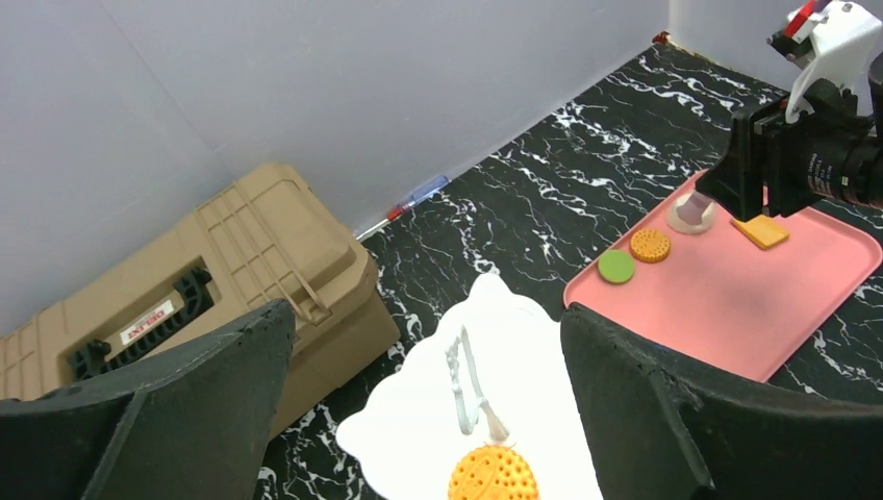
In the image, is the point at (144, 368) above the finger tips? No.
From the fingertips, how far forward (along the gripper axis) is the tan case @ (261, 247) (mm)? 219 millimeters ahead.
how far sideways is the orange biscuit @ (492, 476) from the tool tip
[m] Looks like 0.03 meters right.
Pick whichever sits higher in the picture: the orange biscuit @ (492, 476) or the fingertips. In the picture, the fingertips appear higher than the orange biscuit @ (492, 476).
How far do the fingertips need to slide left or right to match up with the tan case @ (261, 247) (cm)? Maybe 17 centimeters left.
